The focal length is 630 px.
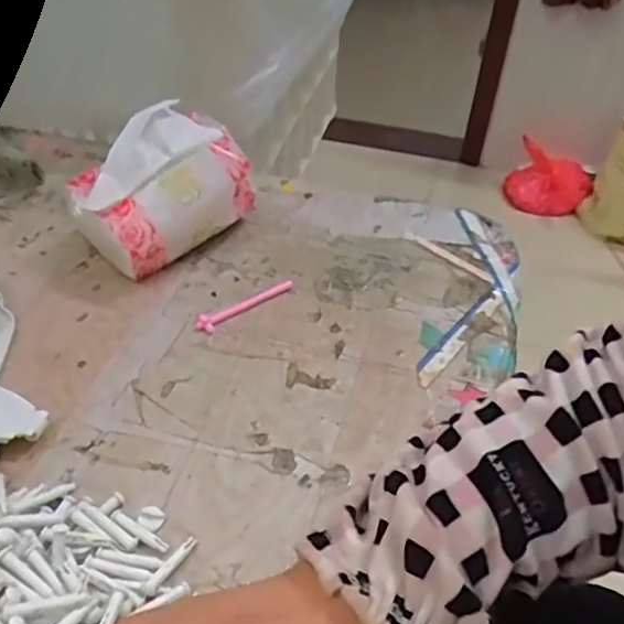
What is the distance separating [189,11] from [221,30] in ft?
0.116

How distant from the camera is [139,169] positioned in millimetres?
504

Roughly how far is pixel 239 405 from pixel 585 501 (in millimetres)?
229

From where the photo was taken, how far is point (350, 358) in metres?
0.460

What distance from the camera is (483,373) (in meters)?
0.456

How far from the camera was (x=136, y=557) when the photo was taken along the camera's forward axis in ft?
1.138

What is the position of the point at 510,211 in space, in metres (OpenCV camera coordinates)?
(0.624, -0.316, 1.970)

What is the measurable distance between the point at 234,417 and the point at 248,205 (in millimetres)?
224

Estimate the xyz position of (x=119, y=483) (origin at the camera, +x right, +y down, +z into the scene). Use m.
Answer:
(-0.118, 0.105, 0.385)

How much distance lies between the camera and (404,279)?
52.7cm

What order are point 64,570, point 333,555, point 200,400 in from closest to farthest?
point 333,555 < point 64,570 < point 200,400

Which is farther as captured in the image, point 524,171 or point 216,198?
point 524,171

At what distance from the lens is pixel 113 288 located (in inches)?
20.33

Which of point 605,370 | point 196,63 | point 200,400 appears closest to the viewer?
point 605,370

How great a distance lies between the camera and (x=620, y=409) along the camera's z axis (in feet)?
0.942

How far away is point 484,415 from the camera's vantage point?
1.004 feet

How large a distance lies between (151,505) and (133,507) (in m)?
0.010

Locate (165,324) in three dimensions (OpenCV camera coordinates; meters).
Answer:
(-0.113, 0.010, 0.488)

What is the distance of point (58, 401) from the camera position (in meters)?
0.431

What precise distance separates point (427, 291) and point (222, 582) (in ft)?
0.928

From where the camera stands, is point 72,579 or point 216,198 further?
point 216,198

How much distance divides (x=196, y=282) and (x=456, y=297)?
8.46 inches

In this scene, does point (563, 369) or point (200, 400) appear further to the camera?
point (200, 400)
